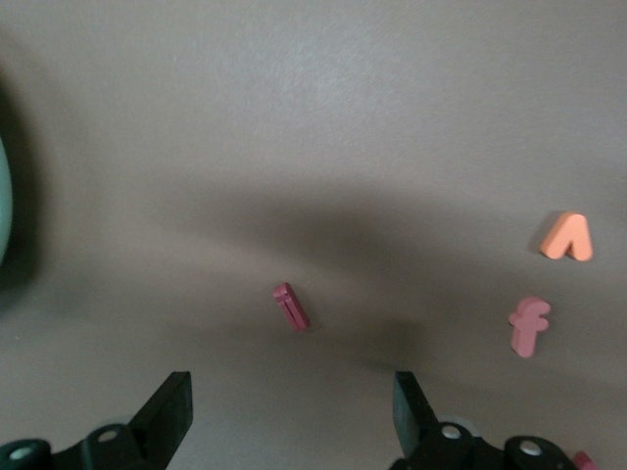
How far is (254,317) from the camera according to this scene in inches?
8.48

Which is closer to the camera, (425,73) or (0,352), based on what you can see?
(425,73)

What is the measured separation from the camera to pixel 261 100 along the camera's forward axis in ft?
0.61

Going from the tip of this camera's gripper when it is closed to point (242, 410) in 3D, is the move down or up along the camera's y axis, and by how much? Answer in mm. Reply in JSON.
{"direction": "down", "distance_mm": 43}

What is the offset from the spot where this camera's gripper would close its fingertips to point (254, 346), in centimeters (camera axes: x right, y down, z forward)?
(-2.6, 0.0, 5.6)

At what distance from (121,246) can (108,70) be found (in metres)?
0.09

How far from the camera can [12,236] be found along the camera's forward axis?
208 mm

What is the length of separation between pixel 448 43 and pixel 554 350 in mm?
174

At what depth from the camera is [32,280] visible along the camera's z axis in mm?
215

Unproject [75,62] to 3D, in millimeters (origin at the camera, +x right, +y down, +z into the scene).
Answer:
(-118, -87, 185)

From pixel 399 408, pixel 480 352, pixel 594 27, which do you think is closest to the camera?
pixel 399 408

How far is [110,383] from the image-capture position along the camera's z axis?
23.1 cm

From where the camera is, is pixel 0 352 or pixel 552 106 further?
pixel 0 352

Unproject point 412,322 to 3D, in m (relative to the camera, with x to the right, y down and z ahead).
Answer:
(0.054, 0.047, 0.212)

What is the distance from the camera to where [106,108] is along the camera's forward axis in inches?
7.48

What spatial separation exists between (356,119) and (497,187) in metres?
0.08

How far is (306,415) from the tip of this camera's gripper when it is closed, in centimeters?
8.0

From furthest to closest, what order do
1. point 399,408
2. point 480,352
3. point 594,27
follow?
1. point 480,352
2. point 594,27
3. point 399,408

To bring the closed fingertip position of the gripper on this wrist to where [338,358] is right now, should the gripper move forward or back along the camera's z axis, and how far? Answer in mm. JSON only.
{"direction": "forward", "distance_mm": 55}

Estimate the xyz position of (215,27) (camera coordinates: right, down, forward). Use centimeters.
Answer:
(-4.8, -10.1, 17.9)

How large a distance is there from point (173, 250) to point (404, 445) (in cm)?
14.8

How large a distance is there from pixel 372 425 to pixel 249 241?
0.443 feet

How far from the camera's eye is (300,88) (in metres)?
0.18

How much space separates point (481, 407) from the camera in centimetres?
22.4

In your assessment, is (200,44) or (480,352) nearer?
(200,44)

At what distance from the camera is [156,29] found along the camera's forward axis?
0.18 metres

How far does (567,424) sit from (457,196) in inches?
6.17
